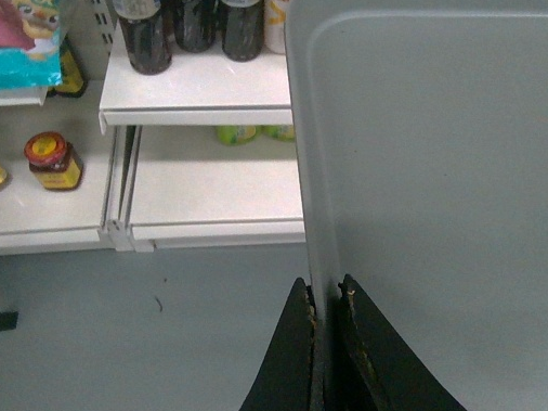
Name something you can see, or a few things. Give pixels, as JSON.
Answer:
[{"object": "grey floor", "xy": [90, 336]}]

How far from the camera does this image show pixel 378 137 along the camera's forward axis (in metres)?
0.127

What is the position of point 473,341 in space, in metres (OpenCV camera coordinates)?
(0.047, 0.032, 0.102)

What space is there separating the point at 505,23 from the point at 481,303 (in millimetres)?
104

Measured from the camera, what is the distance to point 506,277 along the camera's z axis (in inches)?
4.23

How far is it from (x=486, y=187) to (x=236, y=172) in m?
0.793

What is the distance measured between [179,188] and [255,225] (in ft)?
0.559

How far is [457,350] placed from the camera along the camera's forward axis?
10.2cm

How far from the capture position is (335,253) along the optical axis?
108 mm

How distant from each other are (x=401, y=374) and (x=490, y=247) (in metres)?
0.057

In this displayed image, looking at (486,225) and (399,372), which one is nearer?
(399,372)

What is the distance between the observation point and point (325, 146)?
0.125 m

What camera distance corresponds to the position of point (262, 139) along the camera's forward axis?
939 millimetres

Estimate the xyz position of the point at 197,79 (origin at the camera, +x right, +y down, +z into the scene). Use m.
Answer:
(-0.119, -0.196, 0.674)

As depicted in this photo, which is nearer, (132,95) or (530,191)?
(530,191)

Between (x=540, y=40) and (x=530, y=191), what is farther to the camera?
(x=540, y=40)

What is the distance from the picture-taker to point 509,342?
101 millimetres

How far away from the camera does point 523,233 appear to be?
114mm
